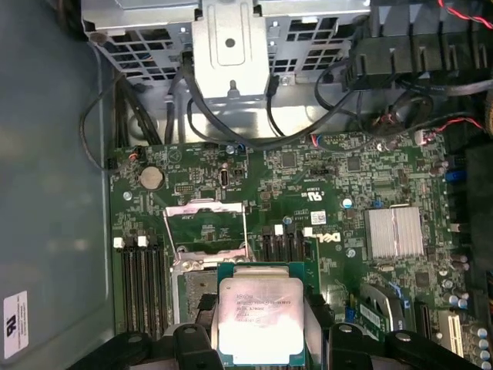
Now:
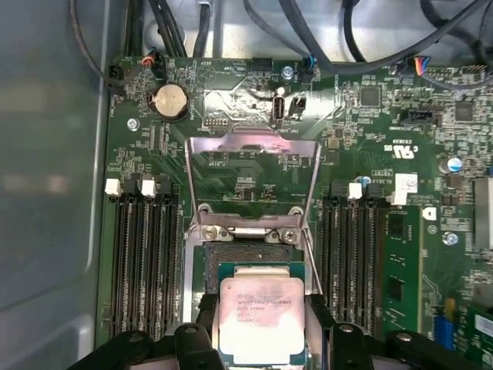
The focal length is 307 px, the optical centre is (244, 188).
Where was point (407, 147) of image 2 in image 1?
[317, 193]
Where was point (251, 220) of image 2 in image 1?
[213, 255]
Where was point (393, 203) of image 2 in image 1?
[304, 235]
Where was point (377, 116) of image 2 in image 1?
[294, 173]
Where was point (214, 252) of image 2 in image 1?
[191, 278]
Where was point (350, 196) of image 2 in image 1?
[276, 233]
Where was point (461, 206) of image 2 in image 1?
[357, 230]
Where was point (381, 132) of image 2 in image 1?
[298, 184]
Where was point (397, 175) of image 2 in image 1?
[311, 212]
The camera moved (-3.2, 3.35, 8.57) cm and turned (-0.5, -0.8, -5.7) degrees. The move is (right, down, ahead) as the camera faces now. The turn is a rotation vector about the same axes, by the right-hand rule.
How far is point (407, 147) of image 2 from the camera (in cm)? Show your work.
Match in image 1: (317, 193)
Lens distortion: small
Without the rotation = (317, 193) rotated by (0.5, 0.8, 5.7) degrees = (321, 198)
Parallax in x = 321 - 407 = -86 px
Pixels from centre = 321 - 244 = 77 px
Depth = (focal length · move right - pixels from centre · move ahead) / parallax = (307 · (-3.2) - 77 · 8.57) / (-86) = (-982.4 - 659.89) / (-86) = -1642.29 / (-86) = 19.1 cm
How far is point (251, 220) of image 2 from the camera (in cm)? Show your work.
Match in image 1: (213, 255)
Lens distortion: small
Without the rotation = (213, 255) rotated by (0.5, 0.8, 5.7) degrees = (211, 249)
Parallax in x = 211 - 251 = -40 px
Pixels from centre = 211 - 244 = -33 px
Depth = (focal length · move right - pixels from centre · move ahead) / parallax = (307 · (-3.2) - (-33) · 8.57) / (-40) = (-982.4 - (-282.81)) / (-40) = -699.59 / (-40) = 17.5 cm
